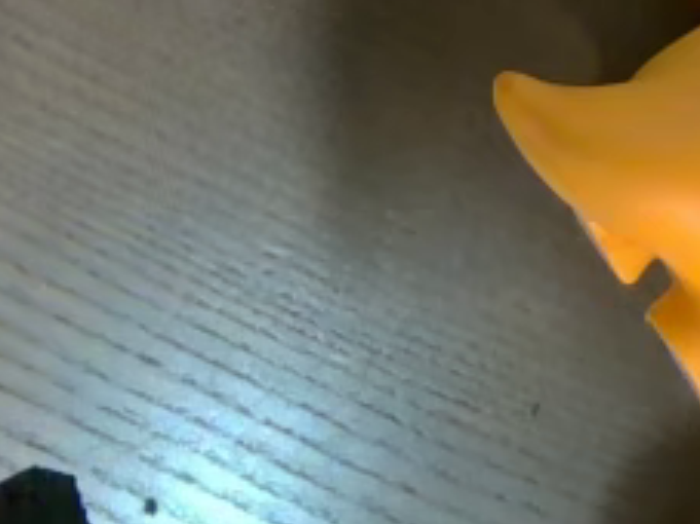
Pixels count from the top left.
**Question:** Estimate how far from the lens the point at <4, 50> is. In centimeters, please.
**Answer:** 21.0 cm

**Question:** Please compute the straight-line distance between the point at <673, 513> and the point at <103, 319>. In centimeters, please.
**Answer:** 12.6 cm

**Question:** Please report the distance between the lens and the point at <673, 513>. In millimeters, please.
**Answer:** 213 mm

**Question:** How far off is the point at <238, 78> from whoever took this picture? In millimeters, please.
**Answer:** 207 mm

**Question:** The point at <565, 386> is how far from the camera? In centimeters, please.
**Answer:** 21.1 cm

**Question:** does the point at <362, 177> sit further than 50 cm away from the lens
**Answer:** Nope

